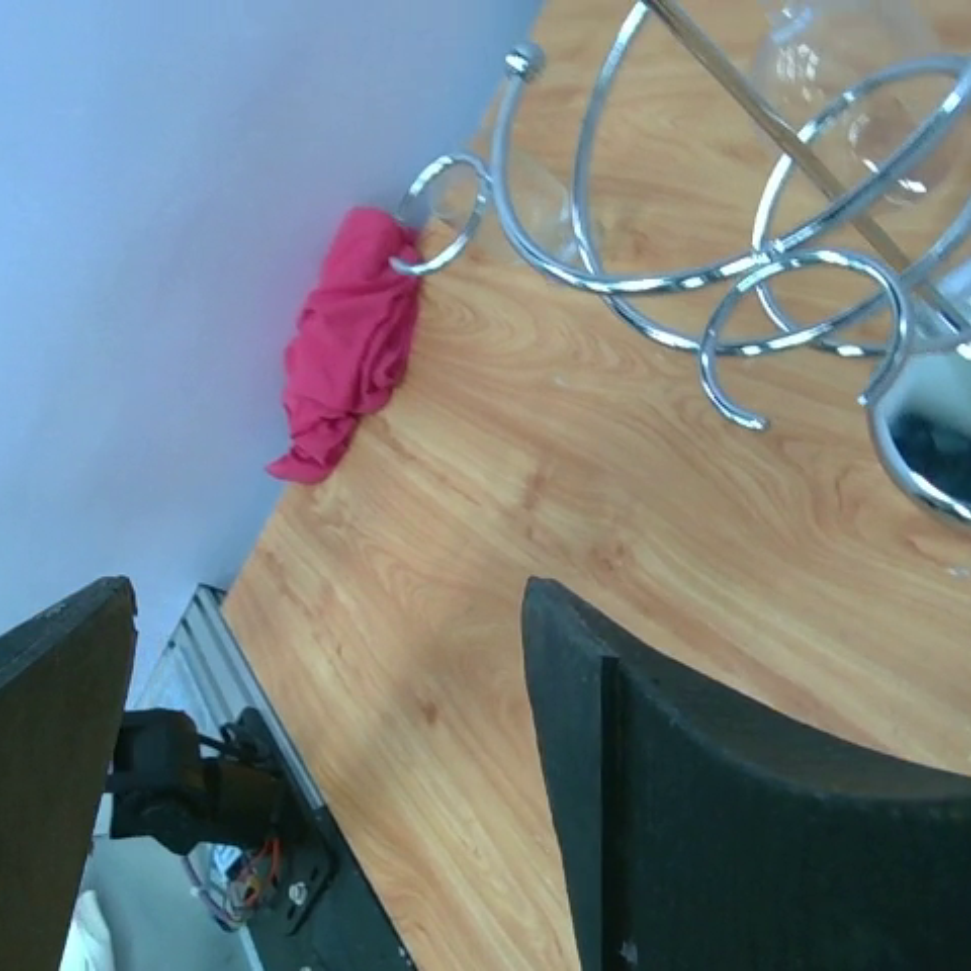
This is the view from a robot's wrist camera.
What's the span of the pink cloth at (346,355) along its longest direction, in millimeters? 262 millimeters
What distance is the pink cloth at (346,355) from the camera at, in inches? 31.1 inches
